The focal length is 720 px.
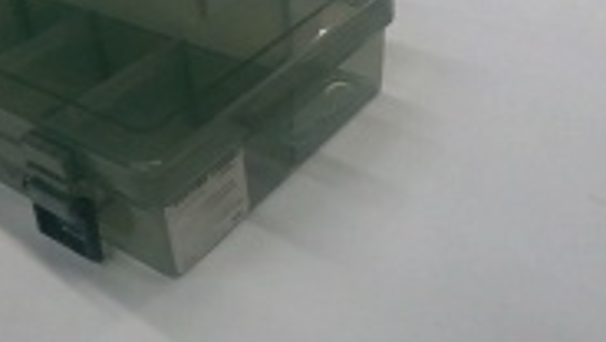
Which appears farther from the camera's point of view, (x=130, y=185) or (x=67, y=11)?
(x=67, y=11)

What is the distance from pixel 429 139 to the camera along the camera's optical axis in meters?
0.27

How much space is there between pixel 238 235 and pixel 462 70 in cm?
12.8

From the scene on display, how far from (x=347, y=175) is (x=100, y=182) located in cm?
8.9

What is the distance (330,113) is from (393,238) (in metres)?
0.06

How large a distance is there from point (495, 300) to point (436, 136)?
79mm

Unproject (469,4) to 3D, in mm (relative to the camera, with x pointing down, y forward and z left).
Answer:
(-79, 346, -78)

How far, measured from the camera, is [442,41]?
32.2cm

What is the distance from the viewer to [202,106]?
20.7 cm

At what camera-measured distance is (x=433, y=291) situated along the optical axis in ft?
0.69

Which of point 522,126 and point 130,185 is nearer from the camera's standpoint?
point 130,185

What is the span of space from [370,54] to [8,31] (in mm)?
150

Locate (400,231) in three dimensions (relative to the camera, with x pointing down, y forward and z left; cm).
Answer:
(1.9, 23.1, -3.0)

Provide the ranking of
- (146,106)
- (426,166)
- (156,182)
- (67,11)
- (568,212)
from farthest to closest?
1. (67,11)
2. (426,166)
3. (568,212)
4. (146,106)
5. (156,182)

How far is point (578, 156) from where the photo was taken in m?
0.26

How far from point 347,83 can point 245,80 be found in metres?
0.05

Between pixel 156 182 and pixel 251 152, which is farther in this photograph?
pixel 251 152

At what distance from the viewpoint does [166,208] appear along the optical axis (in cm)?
19.7

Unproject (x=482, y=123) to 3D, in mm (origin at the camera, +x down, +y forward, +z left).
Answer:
(-18, 273, -67)

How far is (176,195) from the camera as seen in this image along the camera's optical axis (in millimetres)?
196

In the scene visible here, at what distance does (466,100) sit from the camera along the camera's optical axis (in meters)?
0.28

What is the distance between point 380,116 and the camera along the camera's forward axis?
0.920 ft

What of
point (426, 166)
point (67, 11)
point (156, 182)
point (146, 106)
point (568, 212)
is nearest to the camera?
point (156, 182)
